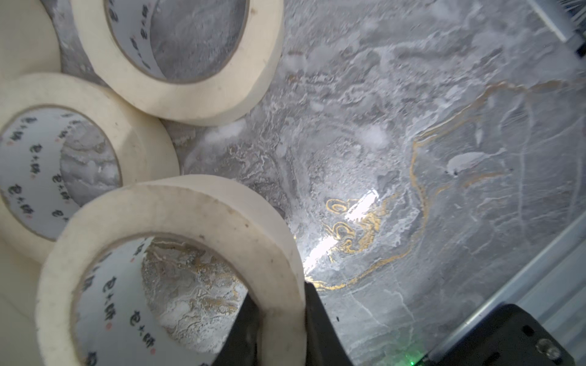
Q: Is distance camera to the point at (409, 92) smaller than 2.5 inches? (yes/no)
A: No
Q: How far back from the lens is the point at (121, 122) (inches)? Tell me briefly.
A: Looks like 4.7 inches.
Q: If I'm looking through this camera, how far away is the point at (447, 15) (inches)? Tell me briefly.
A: Maybe 5.7 inches.
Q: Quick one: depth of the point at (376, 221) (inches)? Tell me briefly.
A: It's about 6.4 inches away.
